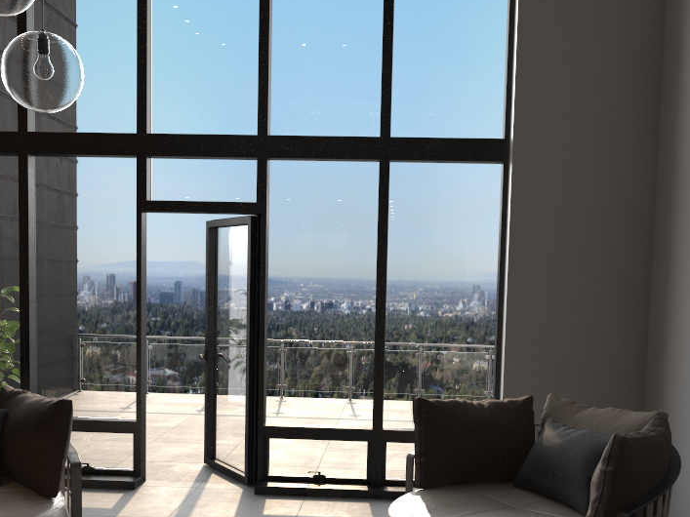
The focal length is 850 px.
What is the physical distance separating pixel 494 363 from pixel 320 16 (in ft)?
8.95

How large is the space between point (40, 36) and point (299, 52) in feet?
12.2

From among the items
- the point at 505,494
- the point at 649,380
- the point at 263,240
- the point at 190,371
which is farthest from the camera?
the point at 190,371

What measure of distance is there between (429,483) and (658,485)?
1240mm

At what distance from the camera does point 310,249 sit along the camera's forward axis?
6.16 meters

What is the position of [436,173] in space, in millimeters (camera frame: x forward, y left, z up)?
(6117, -647, 594)

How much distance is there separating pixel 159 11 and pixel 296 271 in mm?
2069

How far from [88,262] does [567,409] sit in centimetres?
356

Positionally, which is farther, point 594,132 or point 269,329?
point 269,329

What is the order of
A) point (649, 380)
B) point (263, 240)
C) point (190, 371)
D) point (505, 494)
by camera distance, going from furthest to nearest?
1. point (190, 371)
2. point (263, 240)
3. point (649, 380)
4. point (505, 494)

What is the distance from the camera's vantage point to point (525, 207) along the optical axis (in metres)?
5.80

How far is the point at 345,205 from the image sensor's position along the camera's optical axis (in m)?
6.15

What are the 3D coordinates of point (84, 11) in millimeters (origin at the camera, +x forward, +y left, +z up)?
(6305, 1848, 1739)

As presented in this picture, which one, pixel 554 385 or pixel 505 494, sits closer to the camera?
pixel 505 494

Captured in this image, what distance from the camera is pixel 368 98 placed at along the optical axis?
20.2 feet

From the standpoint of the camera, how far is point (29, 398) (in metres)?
4.58

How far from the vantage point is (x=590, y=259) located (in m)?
5.77

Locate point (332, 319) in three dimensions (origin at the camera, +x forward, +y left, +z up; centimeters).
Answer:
(614, 9, -44)

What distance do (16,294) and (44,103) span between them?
4.04m

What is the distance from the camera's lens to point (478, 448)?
15.1ft

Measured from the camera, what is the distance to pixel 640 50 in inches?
228

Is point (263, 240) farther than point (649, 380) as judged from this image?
Yes

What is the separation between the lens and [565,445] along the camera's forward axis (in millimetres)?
4299
